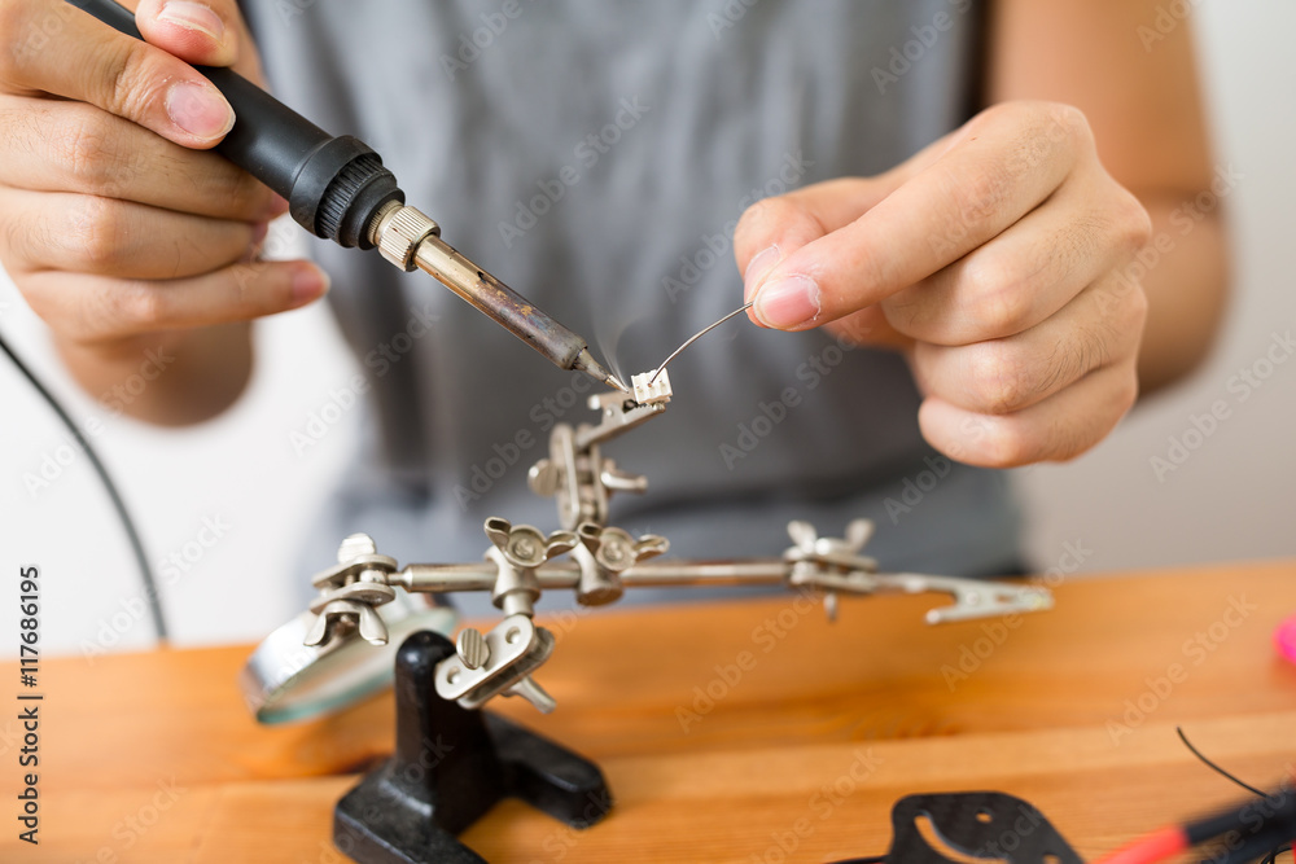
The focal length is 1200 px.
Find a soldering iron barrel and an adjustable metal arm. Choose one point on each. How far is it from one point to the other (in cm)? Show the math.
Soldering iron barrel: at (499, 302), depth ≈ 25.2 cm
Adjustable metal arm: at (601, 565), depth ≈ 27.7 cm
Difference across the image ≈ 6.2 cm
Depth difference = 27.7 - 25.2 = 2.5 cm
Total distance = √(difference across the image² + depth difference²) = √(6.2² + 2.5²) = 6.7 cm
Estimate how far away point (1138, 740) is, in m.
0.31
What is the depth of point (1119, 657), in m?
0.35
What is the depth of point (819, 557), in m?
0.32
